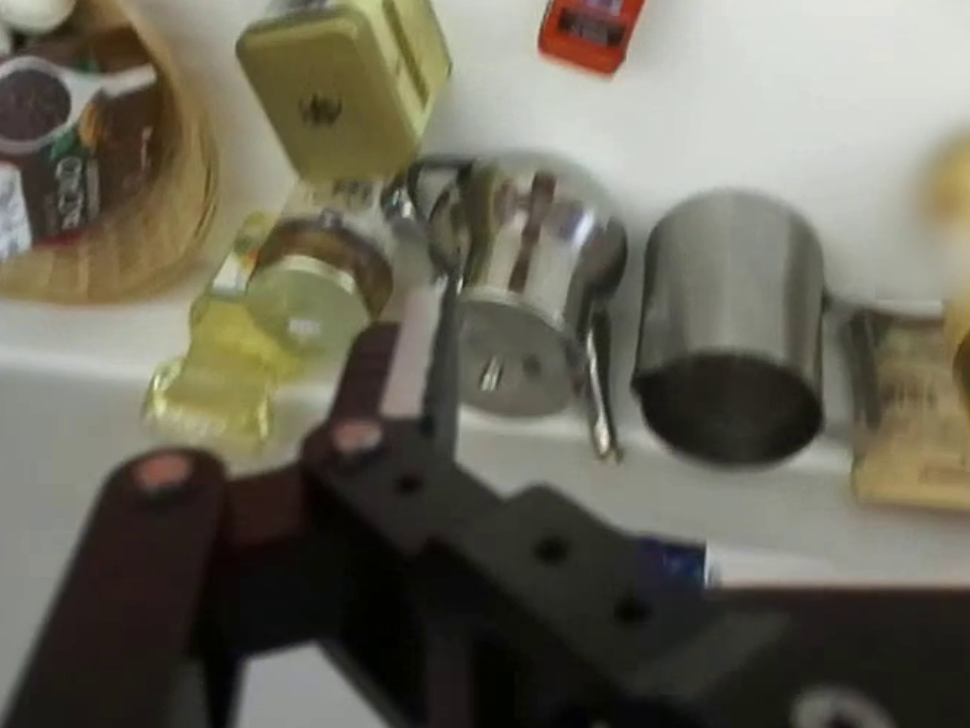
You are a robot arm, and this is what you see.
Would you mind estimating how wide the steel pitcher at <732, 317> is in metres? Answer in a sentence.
A gripper closing on the steel pitcher at <732, 317> needs an opening of about 0.095 m.
